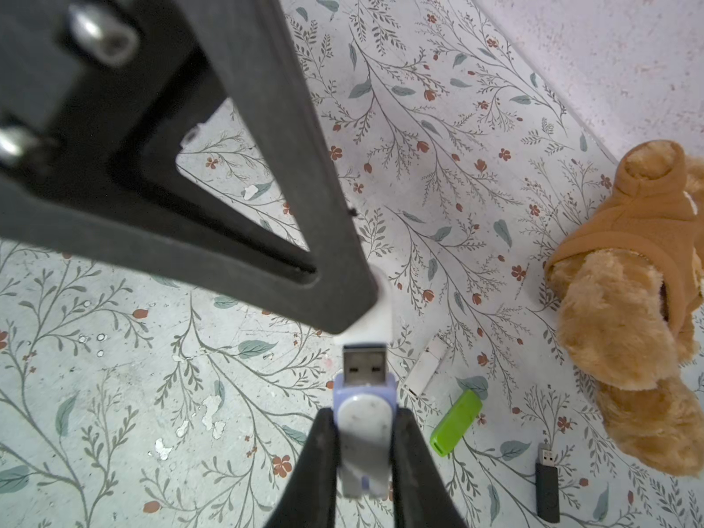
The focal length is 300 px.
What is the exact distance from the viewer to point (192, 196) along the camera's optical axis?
0.072 m

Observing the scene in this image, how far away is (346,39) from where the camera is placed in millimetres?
368

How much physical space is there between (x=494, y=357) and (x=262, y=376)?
21.9 cm

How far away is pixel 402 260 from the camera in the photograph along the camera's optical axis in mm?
302

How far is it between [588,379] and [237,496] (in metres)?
0.343

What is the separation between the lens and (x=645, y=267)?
0.224m

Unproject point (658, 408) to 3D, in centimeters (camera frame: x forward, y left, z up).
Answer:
(21.6, -23.4, -10.3)

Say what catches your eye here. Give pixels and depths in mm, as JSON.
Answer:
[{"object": "cover", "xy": [382, 313], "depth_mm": 81}]

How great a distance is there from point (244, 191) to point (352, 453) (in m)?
0.262

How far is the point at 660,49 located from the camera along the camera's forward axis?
0.325 m

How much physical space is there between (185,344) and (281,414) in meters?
0.096

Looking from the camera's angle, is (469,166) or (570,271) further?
(469,166)

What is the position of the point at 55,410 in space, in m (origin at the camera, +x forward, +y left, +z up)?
(0.229, 0.219, -0.101)

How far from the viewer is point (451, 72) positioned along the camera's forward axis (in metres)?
0.381

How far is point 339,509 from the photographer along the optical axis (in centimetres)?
23.8

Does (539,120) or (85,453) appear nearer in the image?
(85,453)

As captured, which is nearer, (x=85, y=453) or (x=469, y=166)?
(x=85, y=453)

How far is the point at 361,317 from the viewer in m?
0.074
